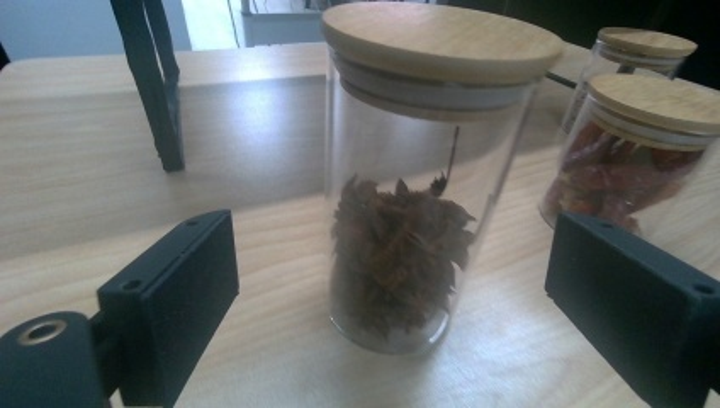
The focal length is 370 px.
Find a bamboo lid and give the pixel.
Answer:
(444, 43)

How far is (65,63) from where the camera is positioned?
1.409 ft

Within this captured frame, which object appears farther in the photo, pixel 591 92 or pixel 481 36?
pixel 591 92

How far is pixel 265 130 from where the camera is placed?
0.31 meters

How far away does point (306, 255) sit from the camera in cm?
18.8

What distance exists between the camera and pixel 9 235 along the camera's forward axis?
0.621 feet

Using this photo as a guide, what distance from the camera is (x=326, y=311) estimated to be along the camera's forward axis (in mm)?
160

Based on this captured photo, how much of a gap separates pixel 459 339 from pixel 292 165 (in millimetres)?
164

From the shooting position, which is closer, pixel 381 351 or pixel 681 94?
pixel 381 351

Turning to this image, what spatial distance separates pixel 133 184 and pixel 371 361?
19.1cm

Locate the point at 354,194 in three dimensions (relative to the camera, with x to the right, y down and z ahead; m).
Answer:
(-0.002, -0.003, 0.118)

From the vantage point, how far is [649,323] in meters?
0.07

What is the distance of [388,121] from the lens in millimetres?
98

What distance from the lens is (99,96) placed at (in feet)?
1.16

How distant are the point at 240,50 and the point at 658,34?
0.47 metres

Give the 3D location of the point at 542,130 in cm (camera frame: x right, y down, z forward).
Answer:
(16.5, -6.7, 33.3)

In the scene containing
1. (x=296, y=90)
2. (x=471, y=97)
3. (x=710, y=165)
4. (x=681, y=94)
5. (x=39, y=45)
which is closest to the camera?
(x=471, y=97)

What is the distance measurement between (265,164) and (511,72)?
206 mm
